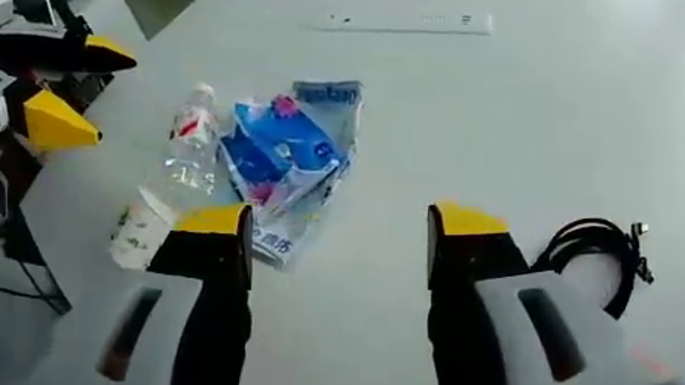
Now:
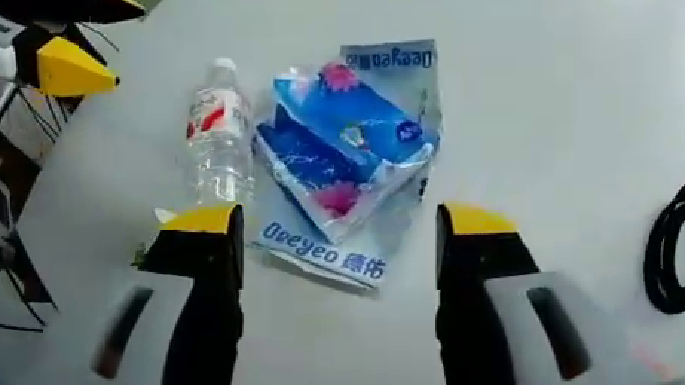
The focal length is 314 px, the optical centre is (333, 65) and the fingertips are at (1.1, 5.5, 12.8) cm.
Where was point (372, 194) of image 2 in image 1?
[285, 191]
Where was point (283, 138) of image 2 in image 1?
[237, 148]
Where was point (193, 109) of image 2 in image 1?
[176, 119]
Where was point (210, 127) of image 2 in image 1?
[185, 134]
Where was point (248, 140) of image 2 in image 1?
[214, 147]
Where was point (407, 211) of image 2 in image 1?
[314, 208]
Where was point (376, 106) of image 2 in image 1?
[307, 129]
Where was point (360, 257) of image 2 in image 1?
[274, 237]
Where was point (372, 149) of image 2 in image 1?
[295, 160]
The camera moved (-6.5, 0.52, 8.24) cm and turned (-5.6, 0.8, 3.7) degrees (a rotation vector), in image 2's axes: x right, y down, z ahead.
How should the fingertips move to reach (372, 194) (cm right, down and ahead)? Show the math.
Same point in image 1: (285, 191)
Lens distortion: small
Corrected for the turn = (285, 191) rotated by (5.6, -0.8, -3.7) degrees = (289, 160)
Shift in x = 289 - 372 = -83 px
Pixels from centre = 289 - 333 = -44 px
Depth = (focal length × move right - pixels from centre × move ahead) / shift = (314 × (-6.5) - (-44) × 8.24) / (-83) = (-2041 - (-362.56)) / (-83) = -1678.44 / (-83) = 20.2 cm
Right of the camera ≈ 2.7 cm
Down from the camera ≈ 8.9 cm
Offset = (right, down, depth) - fingertips = (2.7, 8.9, 20.2) - (1.1, 5.5, 12.8) = (1.6, 3.4, 7.4) cm
Between the fingers? no
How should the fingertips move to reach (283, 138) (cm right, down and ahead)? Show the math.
Same point in image 1: (237, 148)
Lens distortion: too large to triangulate
Depth ≈ 25.7 cm
Right of the camera ≈ -4.2 cm
Down from the camera ≈ 6.2 cm
Offset = (right, down, depth) - fingertips = (-4.2, 6.2, 25.7) - (1.1, 5.5, 12.8) = (-5.3, 0.7, 12.9) cm
Between the fingers? no
